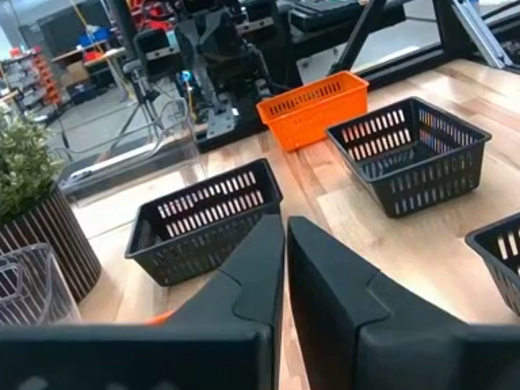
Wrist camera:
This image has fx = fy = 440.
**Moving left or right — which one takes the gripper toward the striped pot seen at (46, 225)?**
left

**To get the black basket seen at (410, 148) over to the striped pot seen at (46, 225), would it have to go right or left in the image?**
left

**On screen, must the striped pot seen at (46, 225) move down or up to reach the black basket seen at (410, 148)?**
up

